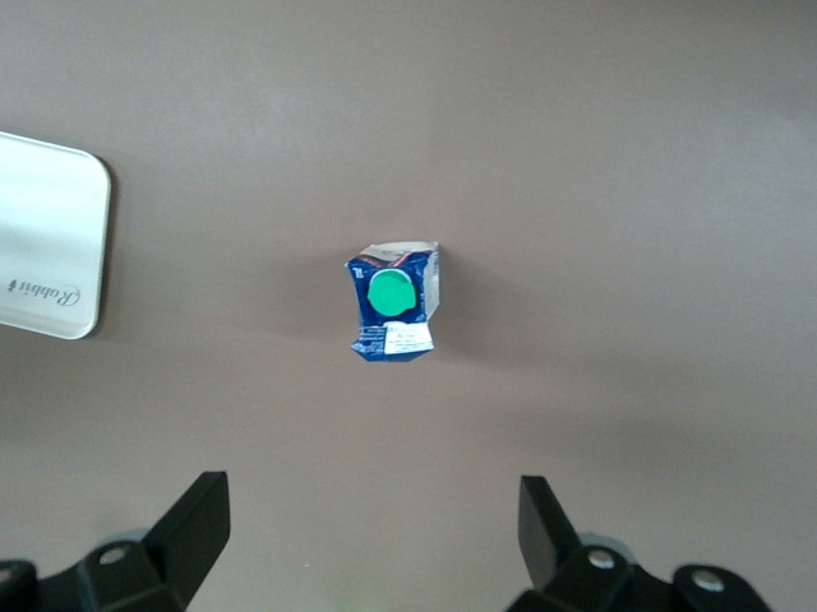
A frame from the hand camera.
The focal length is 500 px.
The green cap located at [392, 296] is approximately 3 cm in width.
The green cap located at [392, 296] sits 35 cm from the camera.
